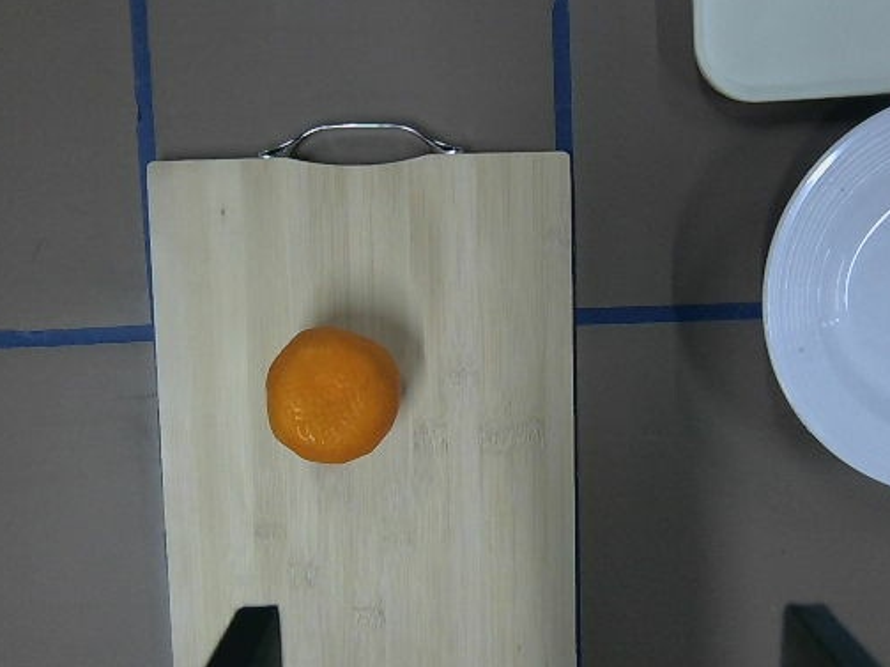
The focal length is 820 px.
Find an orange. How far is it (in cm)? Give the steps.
Pixel: (333, 397)
Endpoints: (300, 457), (361, 335)
Size in pixels = sqrt((361 - 300)**2 + (457 - 335)**2) = 136 px
True size ~ 7.0 cm
Depth = focal length * true size / size in pixels = 820 * 7.0 / 136 = 42.2 cm
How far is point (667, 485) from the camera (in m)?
0.489
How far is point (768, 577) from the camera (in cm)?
49.1
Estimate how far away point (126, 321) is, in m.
0.491
